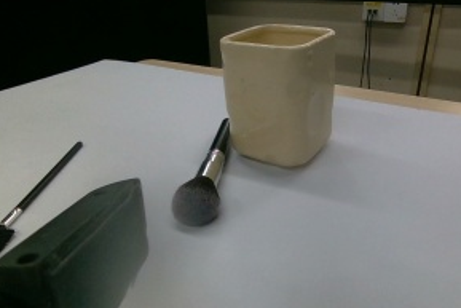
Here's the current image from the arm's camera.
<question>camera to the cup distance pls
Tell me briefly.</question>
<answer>10 inches.</answer>
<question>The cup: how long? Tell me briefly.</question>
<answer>Maybe 5 inches.</answer>
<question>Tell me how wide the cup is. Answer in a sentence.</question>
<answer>That'd be about 4 inches.</answer>
